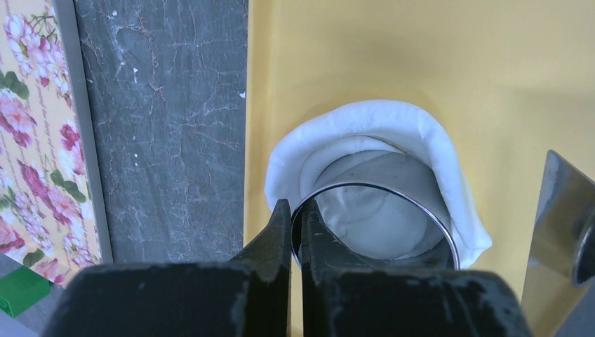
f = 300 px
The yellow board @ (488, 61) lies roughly 10.1 cm from the fingertips.
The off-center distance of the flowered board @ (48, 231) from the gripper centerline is 24.9 cm left.
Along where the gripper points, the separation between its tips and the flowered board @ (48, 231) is 6.2 cm.
